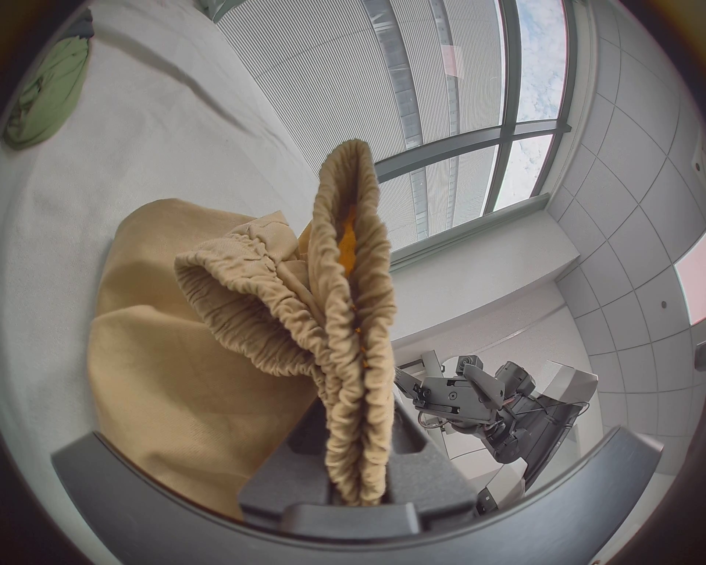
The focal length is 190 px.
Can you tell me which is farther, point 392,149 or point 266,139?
point 392,149

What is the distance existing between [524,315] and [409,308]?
1763mm

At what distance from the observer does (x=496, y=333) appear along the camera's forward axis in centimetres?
214.2

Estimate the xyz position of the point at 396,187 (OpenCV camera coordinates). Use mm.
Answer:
(346, -756, 1397)

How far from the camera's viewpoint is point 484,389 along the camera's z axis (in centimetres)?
13.9

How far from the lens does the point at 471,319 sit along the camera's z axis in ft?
6.924

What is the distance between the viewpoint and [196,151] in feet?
0.622

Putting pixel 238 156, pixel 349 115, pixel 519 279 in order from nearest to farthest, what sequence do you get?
1. pixel 238 156
2. pixel 349 115
3. pixel 519 279

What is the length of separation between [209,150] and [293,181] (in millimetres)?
389

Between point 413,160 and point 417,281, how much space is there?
122.9 cm

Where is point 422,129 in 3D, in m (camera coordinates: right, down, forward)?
(0.484, -1.073, 1.059)

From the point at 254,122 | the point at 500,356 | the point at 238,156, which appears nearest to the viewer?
the point at 238,156

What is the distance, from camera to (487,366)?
2067mm

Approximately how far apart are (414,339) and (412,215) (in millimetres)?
1418

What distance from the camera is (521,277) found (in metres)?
1.637

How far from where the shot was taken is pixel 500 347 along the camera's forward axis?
6.817ft

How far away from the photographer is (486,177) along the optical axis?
1506 mm

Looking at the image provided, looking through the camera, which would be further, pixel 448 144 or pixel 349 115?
pixel 448 144

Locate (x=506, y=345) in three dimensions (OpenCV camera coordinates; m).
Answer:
(2.066, 0.836, 2.051)

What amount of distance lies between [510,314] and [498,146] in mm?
2075

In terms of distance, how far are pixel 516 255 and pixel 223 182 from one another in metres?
2.509

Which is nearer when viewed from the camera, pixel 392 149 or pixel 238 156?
pixel 238 156

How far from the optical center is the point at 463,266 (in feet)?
6.186
